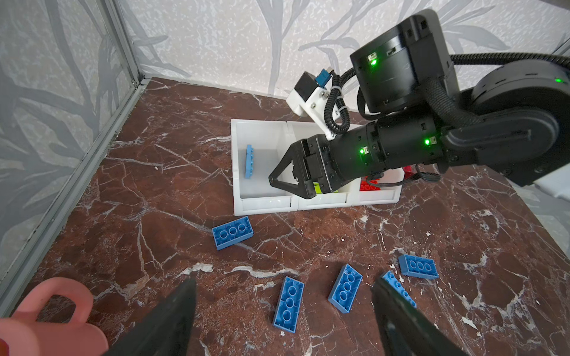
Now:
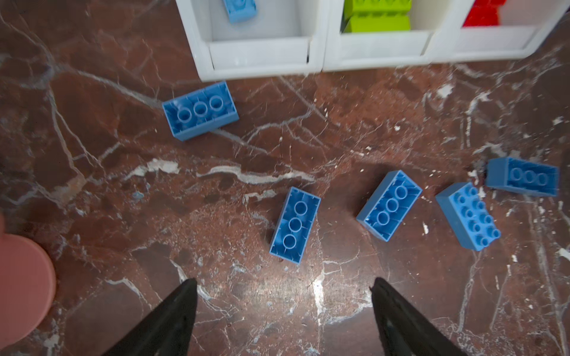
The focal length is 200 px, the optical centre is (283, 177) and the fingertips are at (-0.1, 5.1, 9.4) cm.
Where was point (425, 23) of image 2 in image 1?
[344, 188]
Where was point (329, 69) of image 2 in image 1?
[301, 209]
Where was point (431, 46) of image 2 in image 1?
[348, 198]
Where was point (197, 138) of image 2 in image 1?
[226, 248]
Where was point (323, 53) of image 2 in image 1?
[297, 202]
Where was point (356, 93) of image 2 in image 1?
[317, 220]
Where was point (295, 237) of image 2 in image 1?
[290, 312]
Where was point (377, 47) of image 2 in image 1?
[323, 199]
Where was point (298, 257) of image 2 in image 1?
[293, 327]
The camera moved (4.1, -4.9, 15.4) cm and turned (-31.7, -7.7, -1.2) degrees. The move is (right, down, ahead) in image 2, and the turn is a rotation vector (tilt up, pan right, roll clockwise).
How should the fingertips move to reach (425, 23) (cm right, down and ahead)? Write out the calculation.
Match in image 1: (344, 188)
Lens distortion: small, but non-square pixels can throw off triangulation
Depth by eye ~ 20.4 cm
Right of the camera ~ 14.5 cm
Down from the camera ~ -14.7 cm
From the fingertips = (right, down, depth) - fingertips = (14.5, -14.7, 20.4) - (-0.1, 5.1, 9.4) = (14.6, -19.8, 11.0) cm
Between the fingers? no
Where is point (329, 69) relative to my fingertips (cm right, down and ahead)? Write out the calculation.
Match in image 1: (301, 209)
Lens distortion: small, but non-square pixels can throw off triangulation
Depth by eye ~ 20.1 cm
Right of the camera ~ 4.6 cm
Down from the camera ~ -10.2 cm
From the fingertips = (right, down, depth) - fingertips = (4.6, -10.2, 20.1) - (-0.1, 5.1, 9.4) = (4.7, -15.3, 10.7) cm
Between the fingers? no
